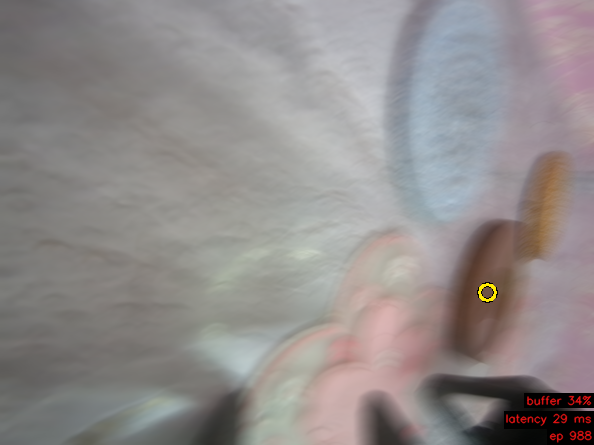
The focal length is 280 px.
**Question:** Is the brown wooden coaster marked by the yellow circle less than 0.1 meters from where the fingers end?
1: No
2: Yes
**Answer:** 1

